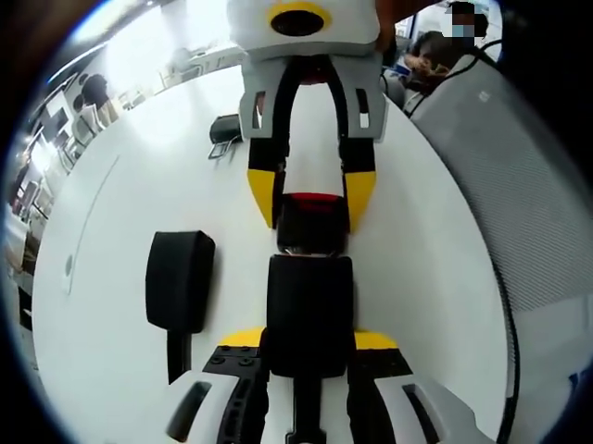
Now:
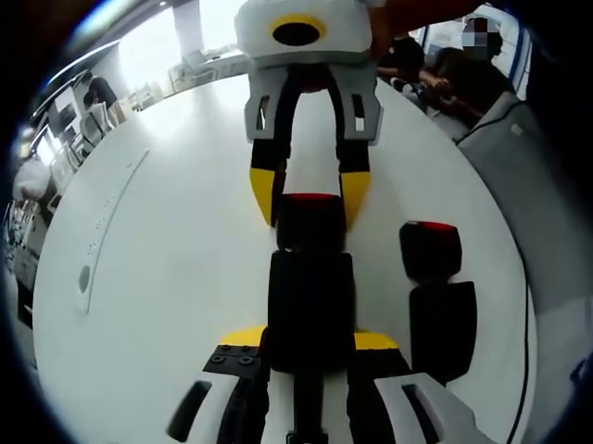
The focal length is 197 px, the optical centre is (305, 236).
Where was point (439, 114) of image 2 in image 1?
[418, 95]
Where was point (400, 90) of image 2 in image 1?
[383, 75]
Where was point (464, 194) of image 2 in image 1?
[400, 163]
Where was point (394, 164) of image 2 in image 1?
[310, 139]
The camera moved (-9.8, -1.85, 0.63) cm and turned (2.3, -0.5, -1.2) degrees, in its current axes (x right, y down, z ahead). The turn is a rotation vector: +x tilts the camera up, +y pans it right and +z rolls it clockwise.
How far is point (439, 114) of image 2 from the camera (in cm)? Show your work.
Same point in image 1: (418, 95)
Lens distortion: too large to triangulate
Depth by eye ≈ 63.1 cm
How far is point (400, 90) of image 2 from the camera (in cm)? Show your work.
Same point in image 1: (383, 75)
Lens distortion: too large to triangulate
Depth by eye ≈ 78.2 cm
